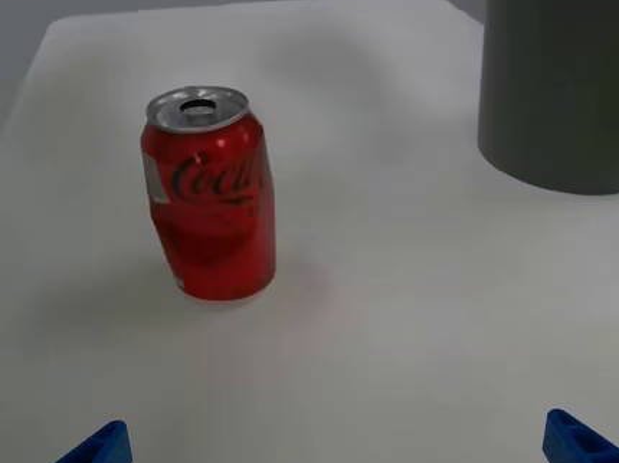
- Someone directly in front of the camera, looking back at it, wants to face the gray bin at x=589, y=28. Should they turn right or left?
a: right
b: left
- b
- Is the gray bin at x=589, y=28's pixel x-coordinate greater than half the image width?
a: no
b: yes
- b
